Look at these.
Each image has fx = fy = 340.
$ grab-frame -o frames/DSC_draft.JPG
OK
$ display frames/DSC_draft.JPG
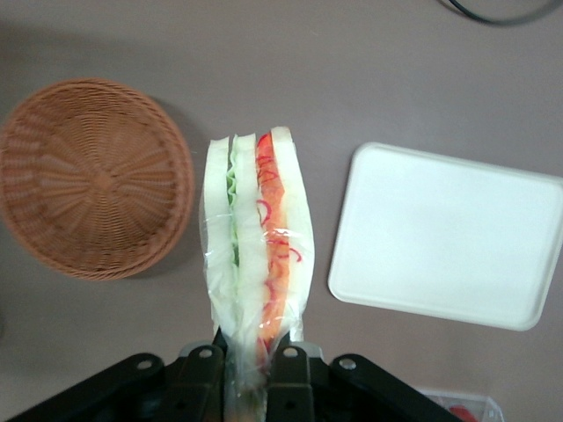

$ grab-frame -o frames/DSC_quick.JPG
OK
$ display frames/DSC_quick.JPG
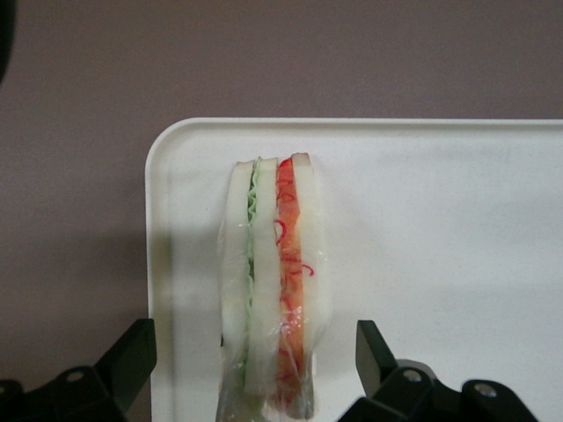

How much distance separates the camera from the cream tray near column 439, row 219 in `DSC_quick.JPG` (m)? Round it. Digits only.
0.23
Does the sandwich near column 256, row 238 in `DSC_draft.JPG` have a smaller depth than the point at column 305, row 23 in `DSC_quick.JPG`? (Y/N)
Y
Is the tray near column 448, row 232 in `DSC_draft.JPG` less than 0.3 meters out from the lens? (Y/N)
N
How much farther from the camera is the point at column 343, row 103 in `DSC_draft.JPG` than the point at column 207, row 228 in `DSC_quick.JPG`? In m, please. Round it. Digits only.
0.32
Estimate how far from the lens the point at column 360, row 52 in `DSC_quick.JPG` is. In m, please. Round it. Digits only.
0.22
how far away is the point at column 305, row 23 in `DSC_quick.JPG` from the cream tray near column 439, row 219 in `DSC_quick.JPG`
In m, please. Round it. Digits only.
0.16
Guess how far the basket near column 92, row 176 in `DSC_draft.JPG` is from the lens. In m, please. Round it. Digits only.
0.53
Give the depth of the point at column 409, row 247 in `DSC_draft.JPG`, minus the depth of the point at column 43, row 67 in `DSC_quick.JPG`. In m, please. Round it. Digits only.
0.36
